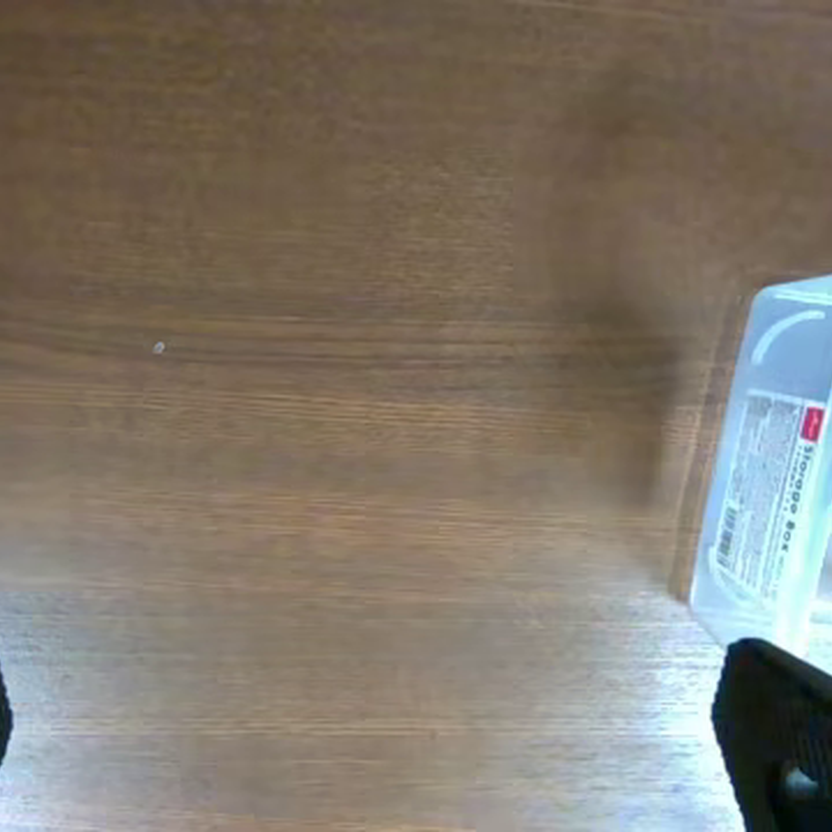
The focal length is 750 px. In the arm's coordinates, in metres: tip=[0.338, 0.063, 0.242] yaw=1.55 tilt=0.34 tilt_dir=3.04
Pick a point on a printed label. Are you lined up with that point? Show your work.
Printed label: at (777, 435)
Where the gripper would land: (352, 425)
Error right in the picture ≈ 0.167 m
Error up in the picture ≈ 0.003 m
Picture right, in the arm's axes = (cos(yaw), sin(yaw)) = (cos(1.55), sin(1.55)) = (0.021, 1.000)
Picture up, in the arm's axes = (-sin(yaw), cos(yaw)) = (-1.000, 0.021)
Move = error right × picture right + error up × picture up = 0.167 × (0.021, 1.000) + 0.003 × (-1.000, 0.021) = (0.001, 0.167) m
Goal = tip + move = (0.338, 0.063) + (0.001, 0.167) = (0.339, 0.230) m
Distance to move = √(0.001² + 0.167²) = 0.167 m
Lined up (within 0.02 m)? 0.167 ≥ 0.02, so no
